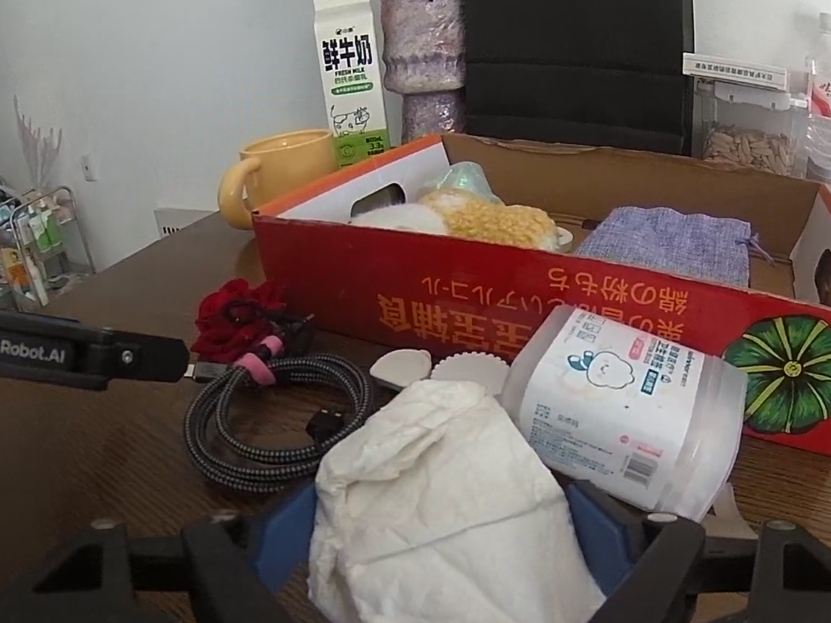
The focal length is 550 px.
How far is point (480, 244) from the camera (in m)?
0.230
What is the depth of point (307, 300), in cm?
30.9
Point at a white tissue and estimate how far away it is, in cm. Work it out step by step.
Position in the image: (444, 528)
Opposite edges: (318, 500), (571, 524)
Size in pixels = √((571 - 318)² + (524 - 500)²) = 254 px
Actual size ≈ 6.1 cm
Depth = focal length × actual size / size in pixels = 550 × 6.1 / 254 = 13.2 cm
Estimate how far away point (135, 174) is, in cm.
120.4
